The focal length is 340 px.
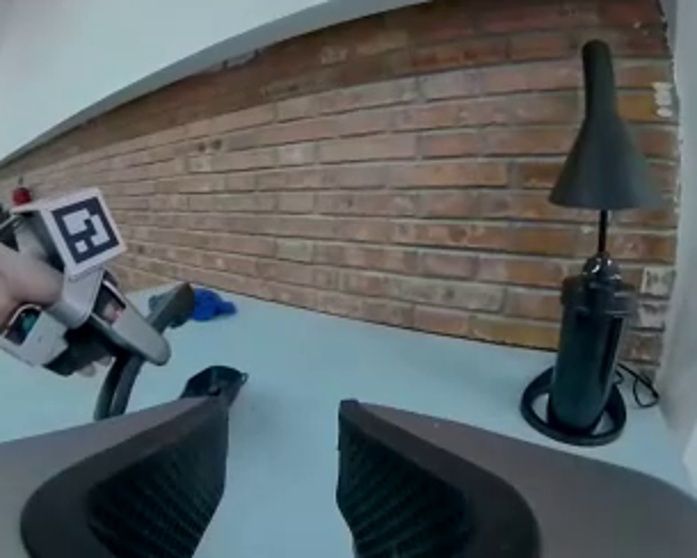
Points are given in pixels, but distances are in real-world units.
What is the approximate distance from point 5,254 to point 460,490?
0.327 metres

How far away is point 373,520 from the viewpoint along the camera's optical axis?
0.095 meters

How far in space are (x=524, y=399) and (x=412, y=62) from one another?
2.081 feet

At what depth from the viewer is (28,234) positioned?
0.230 m

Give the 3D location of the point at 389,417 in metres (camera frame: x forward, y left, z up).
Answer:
(0.102, -0.013, -0.041)

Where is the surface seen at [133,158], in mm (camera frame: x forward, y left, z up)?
(1112, 825, 451)

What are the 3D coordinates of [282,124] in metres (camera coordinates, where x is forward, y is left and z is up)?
(0.790, 0.158, 0.384)

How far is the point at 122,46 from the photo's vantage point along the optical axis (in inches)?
33.34

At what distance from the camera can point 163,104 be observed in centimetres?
97.8

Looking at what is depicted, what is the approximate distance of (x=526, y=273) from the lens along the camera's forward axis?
0.630 meters

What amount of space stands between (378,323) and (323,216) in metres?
0.275

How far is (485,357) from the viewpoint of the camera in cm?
62.1

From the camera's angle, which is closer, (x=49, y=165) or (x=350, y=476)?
(x=350, y=476)

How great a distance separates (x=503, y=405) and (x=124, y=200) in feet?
4.655

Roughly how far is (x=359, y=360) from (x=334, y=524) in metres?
0.333

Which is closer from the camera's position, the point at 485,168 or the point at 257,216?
the point at 485,168

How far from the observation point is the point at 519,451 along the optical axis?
3.16 inches

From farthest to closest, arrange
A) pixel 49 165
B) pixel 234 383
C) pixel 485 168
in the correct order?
pixel 49 165, pixel 485 168, pixel 234 383

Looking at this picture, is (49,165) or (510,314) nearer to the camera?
(510,314)

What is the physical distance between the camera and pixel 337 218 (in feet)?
2.551

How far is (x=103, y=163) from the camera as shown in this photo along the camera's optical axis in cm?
123.0

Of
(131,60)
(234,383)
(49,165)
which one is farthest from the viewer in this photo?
(49,165)

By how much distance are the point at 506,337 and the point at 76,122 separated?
186.9 centimetres
